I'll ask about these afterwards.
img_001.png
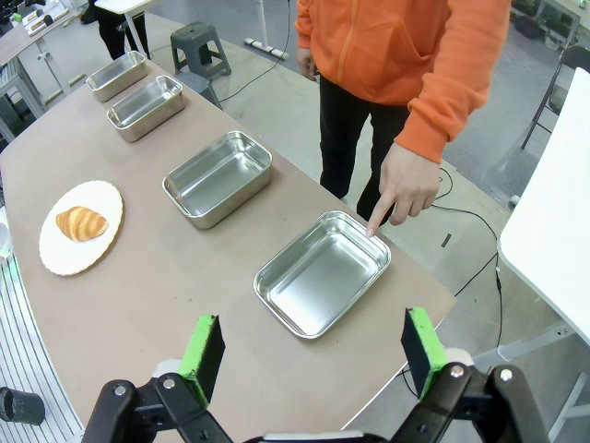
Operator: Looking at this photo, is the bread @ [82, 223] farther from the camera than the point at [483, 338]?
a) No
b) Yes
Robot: a
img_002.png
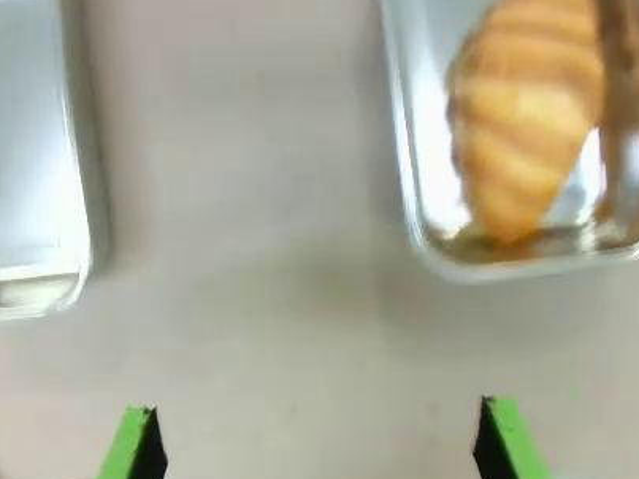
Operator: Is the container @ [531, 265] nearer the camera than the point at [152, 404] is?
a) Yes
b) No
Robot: a
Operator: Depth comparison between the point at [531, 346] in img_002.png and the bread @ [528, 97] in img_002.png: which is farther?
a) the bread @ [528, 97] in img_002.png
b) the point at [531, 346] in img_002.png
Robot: b
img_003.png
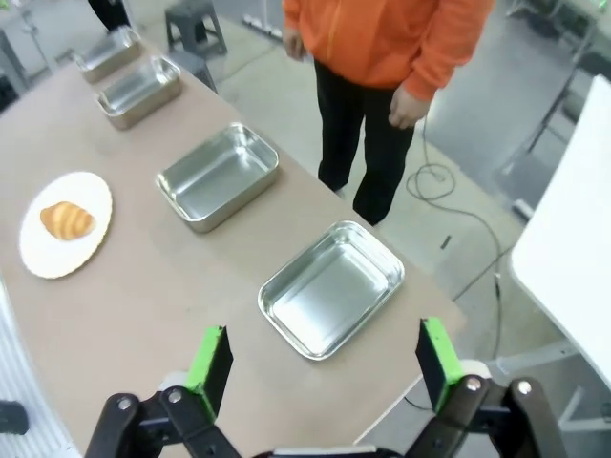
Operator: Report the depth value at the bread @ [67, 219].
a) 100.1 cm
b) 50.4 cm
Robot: b
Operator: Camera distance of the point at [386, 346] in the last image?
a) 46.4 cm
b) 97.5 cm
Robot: a
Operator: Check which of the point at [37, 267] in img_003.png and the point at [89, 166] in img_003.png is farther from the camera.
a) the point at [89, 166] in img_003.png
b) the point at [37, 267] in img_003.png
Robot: a
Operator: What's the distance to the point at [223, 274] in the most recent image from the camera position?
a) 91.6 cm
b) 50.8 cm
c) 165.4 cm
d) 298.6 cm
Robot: b
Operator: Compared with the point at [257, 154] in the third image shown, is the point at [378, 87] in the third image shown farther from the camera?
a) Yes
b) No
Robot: a
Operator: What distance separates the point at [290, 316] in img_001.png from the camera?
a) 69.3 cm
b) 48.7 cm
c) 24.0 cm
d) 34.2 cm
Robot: b
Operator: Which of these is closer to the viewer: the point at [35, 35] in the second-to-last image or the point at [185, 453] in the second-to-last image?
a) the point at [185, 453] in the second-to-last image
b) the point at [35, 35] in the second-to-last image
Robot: b
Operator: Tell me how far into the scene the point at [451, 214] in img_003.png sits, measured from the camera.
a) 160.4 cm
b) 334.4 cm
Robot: a
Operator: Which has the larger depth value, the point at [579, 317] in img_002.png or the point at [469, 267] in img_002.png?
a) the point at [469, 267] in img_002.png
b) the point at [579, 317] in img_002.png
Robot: b
